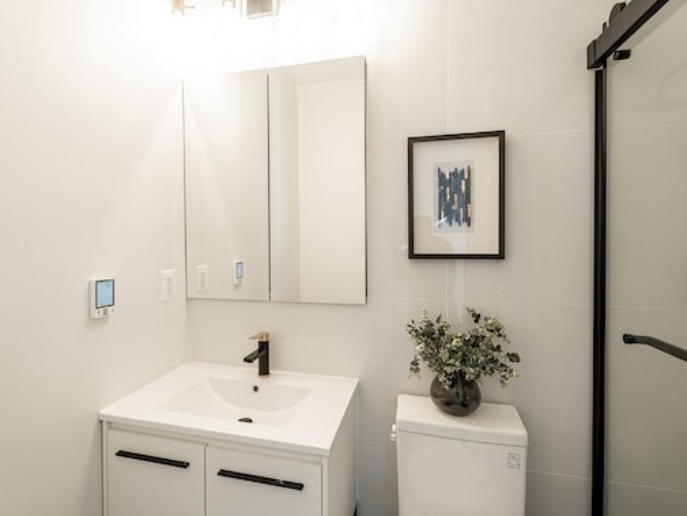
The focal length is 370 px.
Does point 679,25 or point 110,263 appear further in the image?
point 110,263

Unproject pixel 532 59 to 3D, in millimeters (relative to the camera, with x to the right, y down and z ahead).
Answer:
(633, -669, 1238)

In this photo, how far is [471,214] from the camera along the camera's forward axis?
1.30 metres

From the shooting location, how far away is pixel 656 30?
0.95 m

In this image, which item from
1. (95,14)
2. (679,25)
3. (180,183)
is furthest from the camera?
(180,183)

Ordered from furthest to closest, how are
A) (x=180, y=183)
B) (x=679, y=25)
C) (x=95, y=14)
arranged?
(x=180, y=183)
(x=95, y=14)
(x=679, y=25)

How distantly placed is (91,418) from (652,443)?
1.62 meters

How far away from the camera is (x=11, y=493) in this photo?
91cm

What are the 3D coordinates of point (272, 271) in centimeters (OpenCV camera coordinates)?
(-29, 5, 149)

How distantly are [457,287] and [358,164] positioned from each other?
22.9 inches

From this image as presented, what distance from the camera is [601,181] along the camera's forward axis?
3.87ft

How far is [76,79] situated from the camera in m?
1.03

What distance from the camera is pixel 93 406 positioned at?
1129 millimetres

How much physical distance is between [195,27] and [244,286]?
113 cm

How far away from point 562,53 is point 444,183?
55 cm

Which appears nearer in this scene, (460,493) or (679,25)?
(679,25)

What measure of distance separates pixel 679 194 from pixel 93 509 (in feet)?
6.13

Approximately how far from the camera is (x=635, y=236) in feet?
3.58

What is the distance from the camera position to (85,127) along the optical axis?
41.8 inches

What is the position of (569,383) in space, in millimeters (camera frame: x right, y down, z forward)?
(757, 419, 1278)

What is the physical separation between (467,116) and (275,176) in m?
0.75

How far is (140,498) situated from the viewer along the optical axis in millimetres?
1132

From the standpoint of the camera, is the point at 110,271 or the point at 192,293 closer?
the point at 110,271
